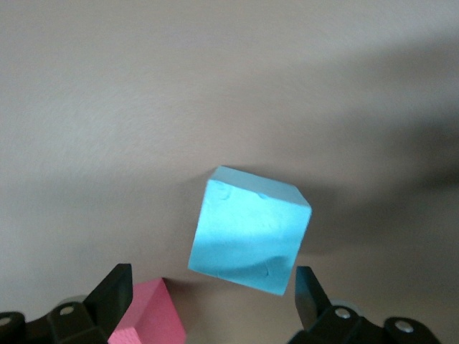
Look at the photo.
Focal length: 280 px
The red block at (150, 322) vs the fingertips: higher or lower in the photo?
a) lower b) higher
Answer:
a
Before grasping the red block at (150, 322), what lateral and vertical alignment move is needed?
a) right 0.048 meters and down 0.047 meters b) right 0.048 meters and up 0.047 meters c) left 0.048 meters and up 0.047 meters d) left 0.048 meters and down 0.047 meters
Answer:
d
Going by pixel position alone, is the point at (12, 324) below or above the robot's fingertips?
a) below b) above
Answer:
a
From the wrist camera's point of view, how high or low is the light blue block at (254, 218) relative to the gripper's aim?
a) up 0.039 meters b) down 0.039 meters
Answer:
a
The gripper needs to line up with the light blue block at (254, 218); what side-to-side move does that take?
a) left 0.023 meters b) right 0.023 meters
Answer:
b
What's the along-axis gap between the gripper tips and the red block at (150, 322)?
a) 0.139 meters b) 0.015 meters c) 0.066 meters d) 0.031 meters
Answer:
d
